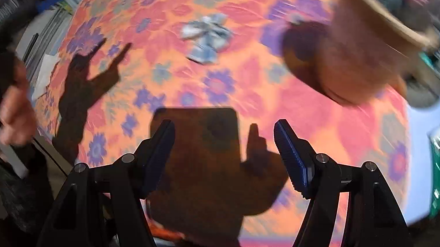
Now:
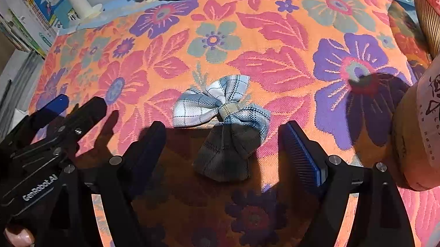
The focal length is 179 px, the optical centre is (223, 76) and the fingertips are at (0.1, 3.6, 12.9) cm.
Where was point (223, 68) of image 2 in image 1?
[213, 10]
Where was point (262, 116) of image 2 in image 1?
[228, 31]
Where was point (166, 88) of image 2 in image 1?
[178, 21]
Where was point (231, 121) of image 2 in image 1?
[212, 33]
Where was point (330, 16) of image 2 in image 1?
out of view
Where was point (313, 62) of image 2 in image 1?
[268, 10]
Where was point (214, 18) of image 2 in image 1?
out of view
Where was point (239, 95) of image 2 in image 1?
[219, 23]
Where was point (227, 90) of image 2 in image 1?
[213, 20]
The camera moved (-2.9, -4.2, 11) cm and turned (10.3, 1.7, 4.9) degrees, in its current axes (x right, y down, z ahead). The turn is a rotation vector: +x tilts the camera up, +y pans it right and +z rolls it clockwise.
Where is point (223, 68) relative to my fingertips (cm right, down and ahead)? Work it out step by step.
In image 1: (213, 10)
Lens distortion: too large to triangulate
Depth by eye ≈ 16.2 cm
Right of the camera = (x − centre x) × depth / focal length = (223 − 223) × 16.2 / 179 = 0.0 cm
Down from the camera = (y − centre y) × depth / focal length = (68 − 76) × 16.2 / 179 = -0.7 cm
Offset = (right, down, depth) − fingertips = (0.0, -0.7, 16.2) − (0.1, 3.6, 12.9) = (-0.1, -4.3, 3.3) cm
Would the fingertips close on that exact spot? no
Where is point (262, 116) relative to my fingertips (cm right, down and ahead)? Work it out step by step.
In image 1: (228, 31)
Lens distortion: small
Without the rotation = (228, 31) rotated by (-10.3, -1.7, -4.9) degrees = (220, 64)
Parallax in y = 64 − 116 = -52 px
Pixels from centre = 64 − 76 = -12 px
Depth = (focal length × move down − pixels from centre × move ahead) / parallax = (179 × (-4.2) − (-12) × 11) / (-52) = (-751.8 − (-132)) / (-52) = -619.8 / (-52) = 11.9 cm
Right of the camera ≈ 2.7 cm
Down from the camera ≈ 2.8 cm
Offset = (right, down, depth) − fingertips = (2.7, 2.8, 11.9) − (0.1, 3.6, 12.9) = (2.6, -0.8, -1.0) cm
Would the fingertips close on that exact spot? maybe
